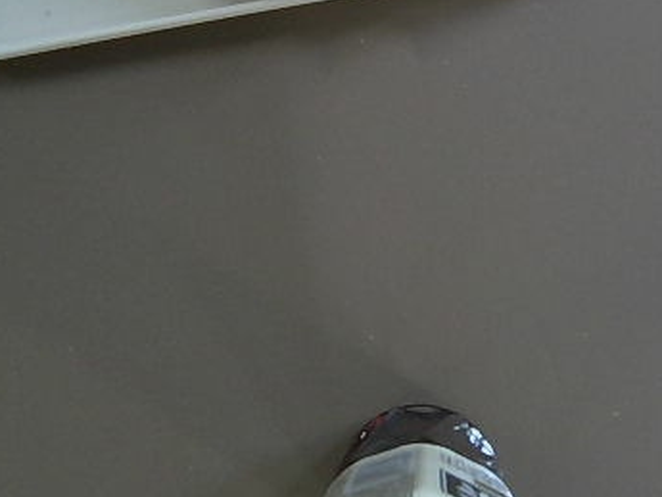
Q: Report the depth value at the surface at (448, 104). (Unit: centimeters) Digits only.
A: 36.4
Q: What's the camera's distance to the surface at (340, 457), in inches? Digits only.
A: 14.2
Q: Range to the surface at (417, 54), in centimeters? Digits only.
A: 36.7
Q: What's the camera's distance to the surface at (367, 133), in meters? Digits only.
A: 0.367
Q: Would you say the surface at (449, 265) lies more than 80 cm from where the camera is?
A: nope
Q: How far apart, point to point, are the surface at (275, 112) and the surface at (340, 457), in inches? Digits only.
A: 5.7
